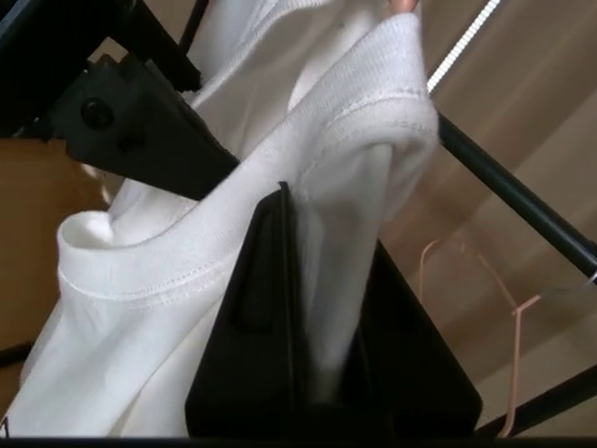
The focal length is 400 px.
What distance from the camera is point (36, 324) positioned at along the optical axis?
3.812 ft

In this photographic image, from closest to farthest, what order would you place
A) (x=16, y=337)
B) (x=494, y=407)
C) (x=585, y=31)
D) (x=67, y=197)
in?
(x=585, y=31) < (x=494, y=407) < (x=16, y=337) < (x=67, y=197)

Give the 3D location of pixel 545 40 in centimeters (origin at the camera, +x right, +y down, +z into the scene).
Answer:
(32.1, -23.9, 53.7)

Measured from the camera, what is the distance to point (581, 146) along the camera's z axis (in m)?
0.538

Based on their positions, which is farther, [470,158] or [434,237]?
[434,237]

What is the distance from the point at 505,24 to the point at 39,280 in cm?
141.8

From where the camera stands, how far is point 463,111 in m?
0.622

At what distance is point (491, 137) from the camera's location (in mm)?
606

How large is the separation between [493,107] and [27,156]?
1.772 meters

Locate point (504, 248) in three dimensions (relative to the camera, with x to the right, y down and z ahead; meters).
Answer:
(0.305, 0.036, 0.613)

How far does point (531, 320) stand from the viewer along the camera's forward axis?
609 mm

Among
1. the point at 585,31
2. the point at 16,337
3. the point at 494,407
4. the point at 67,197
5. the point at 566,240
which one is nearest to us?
the point at 566,240

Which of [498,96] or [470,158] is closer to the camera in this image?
[470,158]

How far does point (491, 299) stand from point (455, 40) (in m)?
0.397

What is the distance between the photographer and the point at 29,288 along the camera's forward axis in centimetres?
123.9

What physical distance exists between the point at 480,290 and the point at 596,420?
0.229 metres

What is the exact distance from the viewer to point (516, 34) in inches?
21.85

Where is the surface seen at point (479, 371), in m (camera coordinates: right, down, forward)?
(0.299, 0.245, 0.680)

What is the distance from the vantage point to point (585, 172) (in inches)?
21.30

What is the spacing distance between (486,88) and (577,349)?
1.273ft

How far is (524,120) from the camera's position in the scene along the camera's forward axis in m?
0.574

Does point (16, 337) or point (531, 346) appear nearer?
point (531, 346)

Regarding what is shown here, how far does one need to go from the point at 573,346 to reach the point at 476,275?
0.509ft
